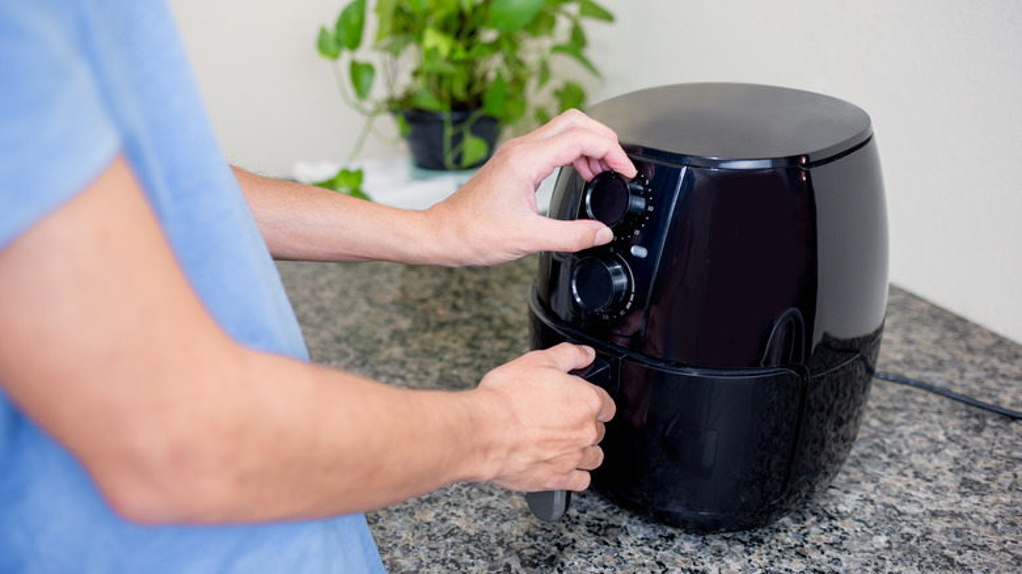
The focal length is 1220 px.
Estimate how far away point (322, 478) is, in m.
0.660
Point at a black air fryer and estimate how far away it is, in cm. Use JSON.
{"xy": [725, 300], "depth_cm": 83.1}
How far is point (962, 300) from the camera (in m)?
1.251
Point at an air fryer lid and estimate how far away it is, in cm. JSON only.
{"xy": [735, 126], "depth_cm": 86.7}
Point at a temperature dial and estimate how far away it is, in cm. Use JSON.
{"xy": [617, 201], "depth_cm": 84.9}
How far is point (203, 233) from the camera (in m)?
0.697
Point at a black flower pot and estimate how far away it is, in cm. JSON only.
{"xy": [444, 142], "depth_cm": 158.6}
